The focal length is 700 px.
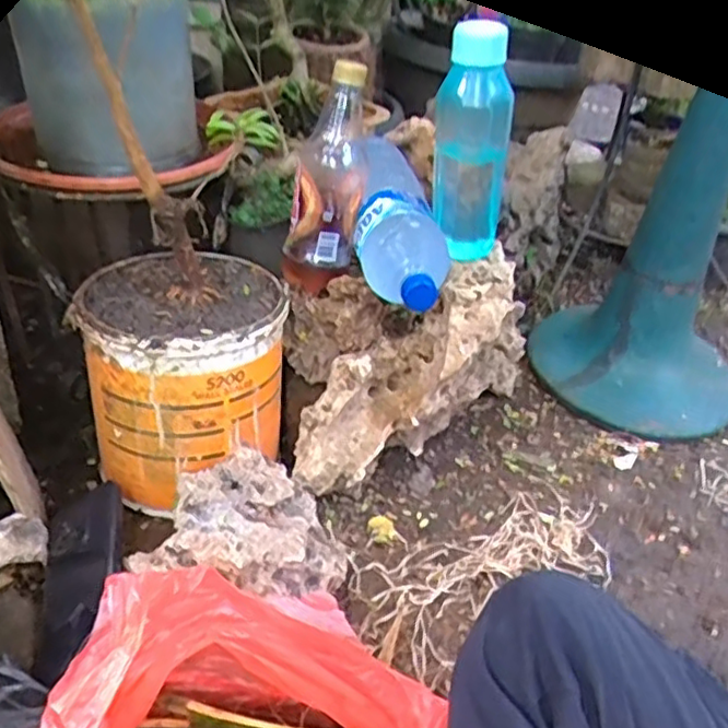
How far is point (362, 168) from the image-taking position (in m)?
0.69

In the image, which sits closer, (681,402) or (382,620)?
(382,620)

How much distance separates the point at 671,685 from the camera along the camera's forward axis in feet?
1.35

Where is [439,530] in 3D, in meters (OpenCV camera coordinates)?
(0.079, 0.173, 0.731)

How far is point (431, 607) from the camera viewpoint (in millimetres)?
656

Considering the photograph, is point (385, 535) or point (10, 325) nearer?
point (385, 535)

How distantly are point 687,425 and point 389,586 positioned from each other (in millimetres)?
482

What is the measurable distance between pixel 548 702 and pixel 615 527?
0.38 m

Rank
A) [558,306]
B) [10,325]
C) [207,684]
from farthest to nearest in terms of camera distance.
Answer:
[558,306], [10,325], [207,684]

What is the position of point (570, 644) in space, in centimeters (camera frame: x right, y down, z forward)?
(12.1, 16.4, 41.1)

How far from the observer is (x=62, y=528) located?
1.992 ft

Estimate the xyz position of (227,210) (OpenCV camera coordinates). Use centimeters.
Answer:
(-14.6, -16.4, 75.7)

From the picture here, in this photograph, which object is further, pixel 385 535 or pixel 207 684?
pixel 385 535

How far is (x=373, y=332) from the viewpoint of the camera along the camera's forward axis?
722 millimetres

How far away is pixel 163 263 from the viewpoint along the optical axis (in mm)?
693

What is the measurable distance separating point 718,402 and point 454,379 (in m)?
0.47

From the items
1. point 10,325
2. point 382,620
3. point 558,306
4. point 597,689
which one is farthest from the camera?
point 558,306

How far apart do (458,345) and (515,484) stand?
232 mm

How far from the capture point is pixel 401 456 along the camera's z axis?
0.81 meters

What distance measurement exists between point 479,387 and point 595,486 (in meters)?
0.17

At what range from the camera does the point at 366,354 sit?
0.70 m

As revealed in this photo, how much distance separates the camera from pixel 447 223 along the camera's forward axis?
0.75 meters

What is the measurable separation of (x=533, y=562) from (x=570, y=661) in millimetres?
286
